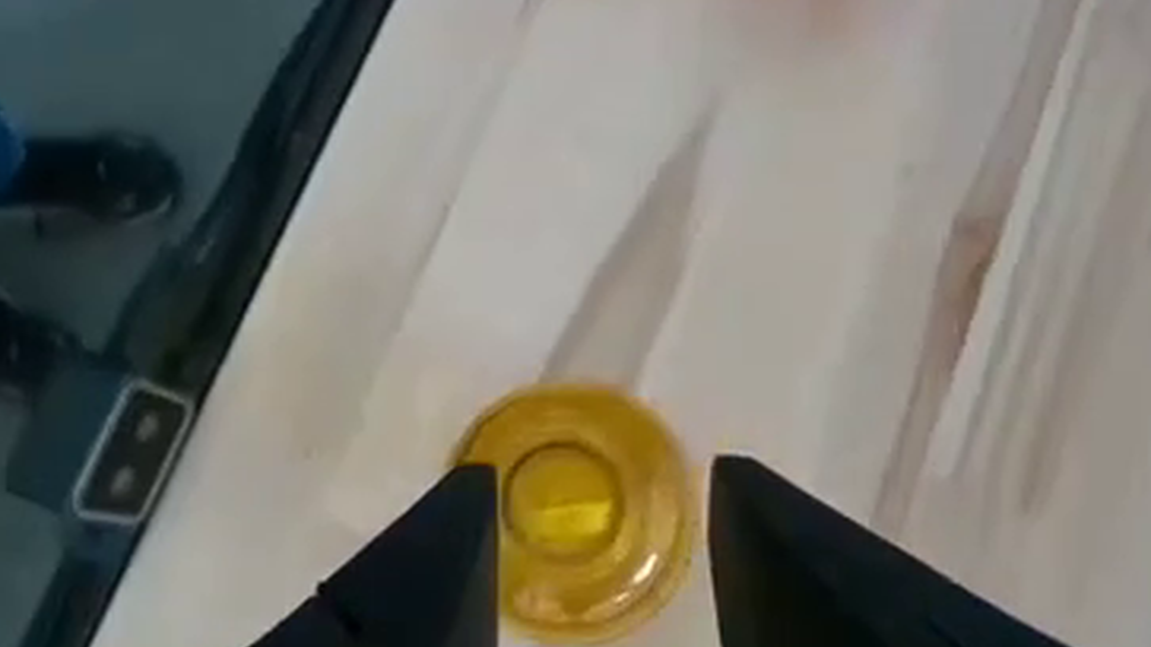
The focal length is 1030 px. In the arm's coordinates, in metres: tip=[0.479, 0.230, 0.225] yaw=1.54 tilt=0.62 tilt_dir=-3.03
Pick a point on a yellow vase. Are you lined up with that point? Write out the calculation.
Yellow vase: pixel (565, 509)
Spot straight below the gripper: (610, 546)
Error right in the picture ≈ -0.009 m
Error up in the picture ≈ 0.008 m
Picture right, in the arm's axes = (cos(yaw), sin(yaw)) = (cos(1.54), sin(1.54)) = (0.031, 1.000)
Picture up, in the arm's axes = (-sin(yaw), cos(yaw)) = (-1.000, 0.031)
Move = error right · picture right + error up · picture up = -0.009 · (0.031, 1.000) + 0.008 · (-1.000, 0.031) = (-0.008, -0.009) m
Target = tip + move = (0.479, 0.230) + (-0.008, -0.009) = (0.471, 0.221) m
Length of the move = √((-0.008)² + (-0.009)²) = 0.012 m
Lined up (within 0.02 m)? 0.012 < 0.02, so yes
